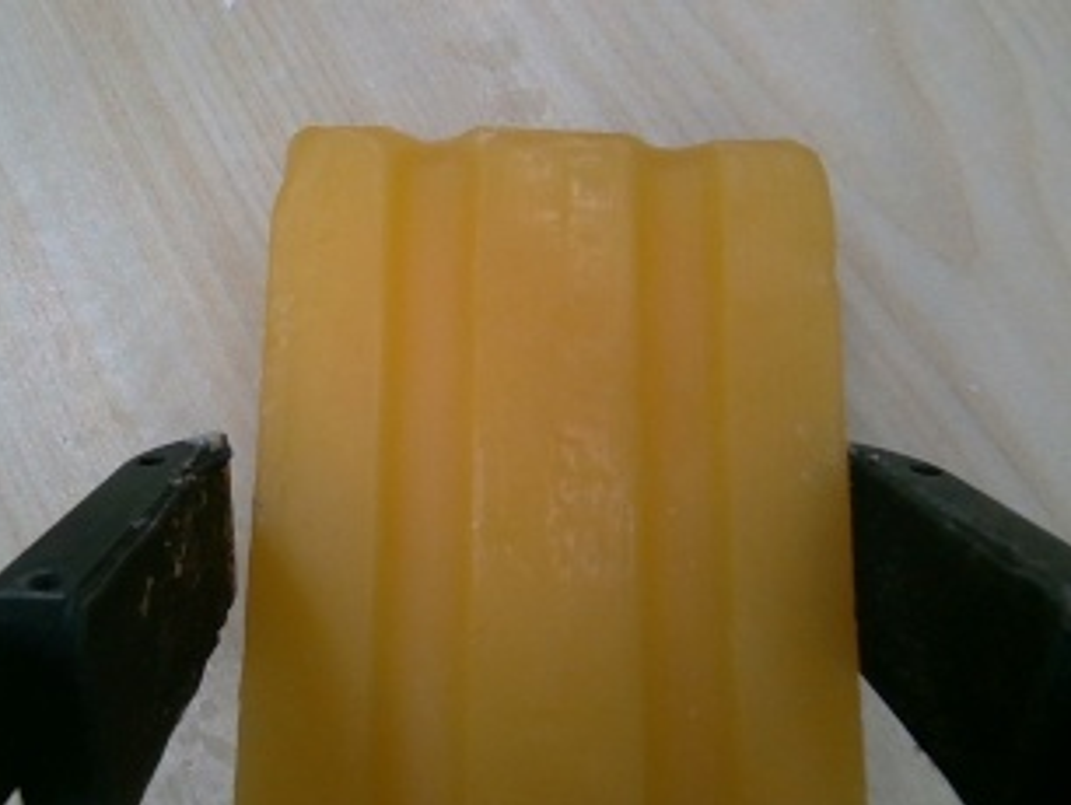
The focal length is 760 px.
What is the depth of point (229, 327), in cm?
12.2
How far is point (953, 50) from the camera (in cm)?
13.1
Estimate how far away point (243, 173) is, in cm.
12.6
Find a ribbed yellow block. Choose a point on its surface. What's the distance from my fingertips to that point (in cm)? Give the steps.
Where the fingertips would meet: pixel (507, 463), depth ≈ 11.2 cm
Ribbed yellow block: pixel (554, 624), depth ≈ 8.8 cm
Ahead = object depth − fingertip depth = 8.8 − 11.2 = -2.4 cm
Right of the fingertips ≈ 0.4 cm
Down from the fingertips ≈ 1.7 cm
Straight-line distance = √(ahead² + right² + down²) = √((-2.4)² + 0.4² + 1.7²) = 3.0 cm
